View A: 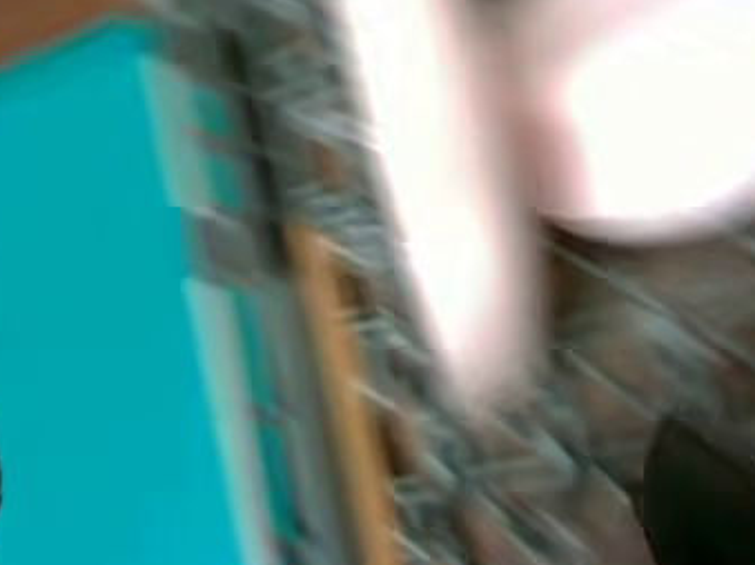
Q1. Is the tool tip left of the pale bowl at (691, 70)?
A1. yep

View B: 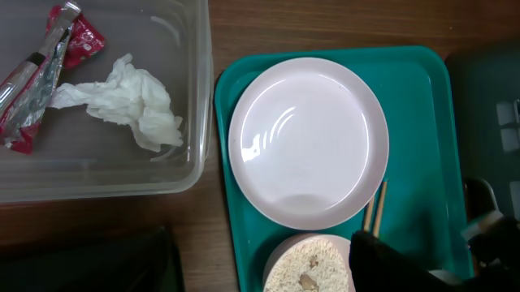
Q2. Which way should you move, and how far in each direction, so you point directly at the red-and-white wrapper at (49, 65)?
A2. That's 6.7 in to the left and 1.5 in up.

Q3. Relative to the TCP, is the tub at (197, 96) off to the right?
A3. nope

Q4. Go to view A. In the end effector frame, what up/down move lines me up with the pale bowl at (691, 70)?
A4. Target offset 0.7 in up.

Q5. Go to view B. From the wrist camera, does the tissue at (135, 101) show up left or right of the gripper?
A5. The tissue at (135, 101)? left.

